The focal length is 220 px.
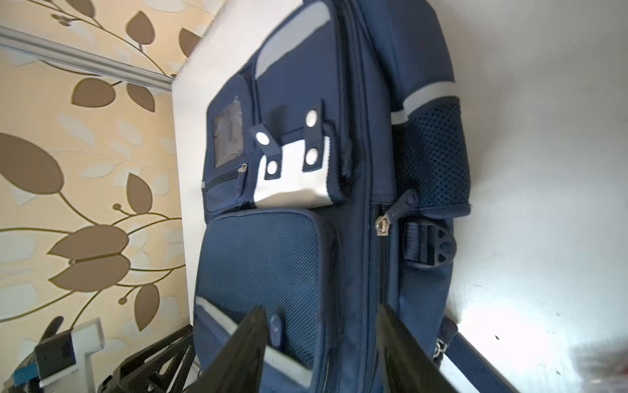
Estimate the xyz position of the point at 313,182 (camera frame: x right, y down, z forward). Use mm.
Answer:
(-4, -6, 175)

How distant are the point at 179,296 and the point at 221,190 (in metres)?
0.59

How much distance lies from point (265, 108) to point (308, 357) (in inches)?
8.58

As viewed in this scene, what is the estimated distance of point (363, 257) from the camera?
157mm

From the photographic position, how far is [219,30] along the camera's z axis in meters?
0.43

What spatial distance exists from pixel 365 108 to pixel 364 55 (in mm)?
40

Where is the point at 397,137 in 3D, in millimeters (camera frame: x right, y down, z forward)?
(61, -39, 169)

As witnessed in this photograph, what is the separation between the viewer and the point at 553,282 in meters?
0.15

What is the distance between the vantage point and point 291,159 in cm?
19.6

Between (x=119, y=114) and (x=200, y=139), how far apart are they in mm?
298

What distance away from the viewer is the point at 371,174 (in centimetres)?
16.1

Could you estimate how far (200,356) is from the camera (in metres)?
0.26

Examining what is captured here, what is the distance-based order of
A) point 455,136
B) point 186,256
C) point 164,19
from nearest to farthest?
point 455,136
point 164,19
point 186,256

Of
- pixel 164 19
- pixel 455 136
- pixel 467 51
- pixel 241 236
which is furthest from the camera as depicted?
pixel 164 19

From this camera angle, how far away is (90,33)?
1.636 feet

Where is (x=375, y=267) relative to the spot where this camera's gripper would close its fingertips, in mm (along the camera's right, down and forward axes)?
(42, 0, 62)

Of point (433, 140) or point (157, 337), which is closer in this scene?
point (433, 140)

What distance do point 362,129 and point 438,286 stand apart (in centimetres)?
12.2

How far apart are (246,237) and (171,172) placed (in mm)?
616

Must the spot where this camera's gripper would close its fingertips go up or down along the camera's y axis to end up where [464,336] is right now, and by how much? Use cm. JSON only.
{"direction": "down", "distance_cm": 6.2}

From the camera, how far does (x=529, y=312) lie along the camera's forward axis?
15.6 cm

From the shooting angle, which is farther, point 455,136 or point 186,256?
point 186,256

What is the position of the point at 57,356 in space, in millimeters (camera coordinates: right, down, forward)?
(-289, 171, 243)

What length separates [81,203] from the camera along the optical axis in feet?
1.76

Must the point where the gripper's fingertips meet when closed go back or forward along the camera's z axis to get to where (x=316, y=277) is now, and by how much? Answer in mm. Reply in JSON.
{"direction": "forward", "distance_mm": 57}

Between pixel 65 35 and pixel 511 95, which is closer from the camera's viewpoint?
pixel 511 95

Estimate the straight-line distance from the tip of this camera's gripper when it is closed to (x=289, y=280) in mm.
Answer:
78
